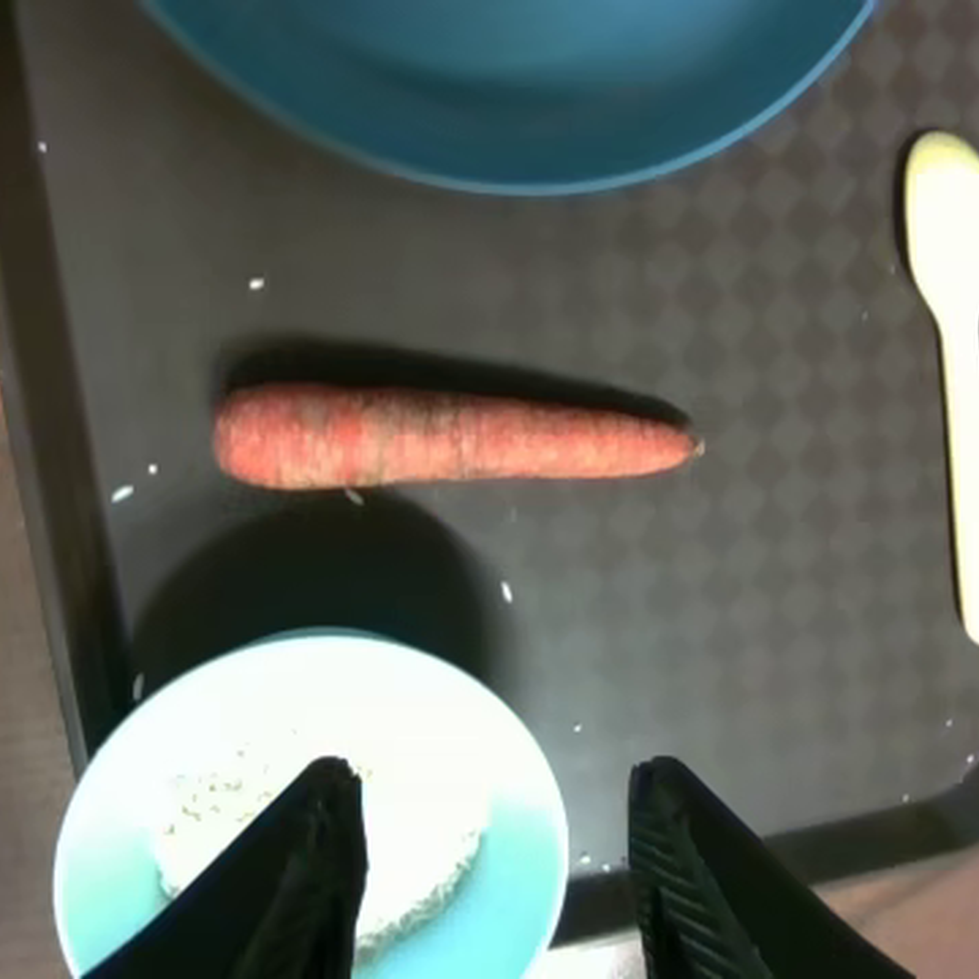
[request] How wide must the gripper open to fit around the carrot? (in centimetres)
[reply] 2.3 centimetres.
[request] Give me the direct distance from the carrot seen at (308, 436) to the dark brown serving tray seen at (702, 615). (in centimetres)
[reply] 13.2 centimetres.
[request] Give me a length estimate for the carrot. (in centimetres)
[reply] 12.9 centimetres.
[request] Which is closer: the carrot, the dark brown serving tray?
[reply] The carrot.
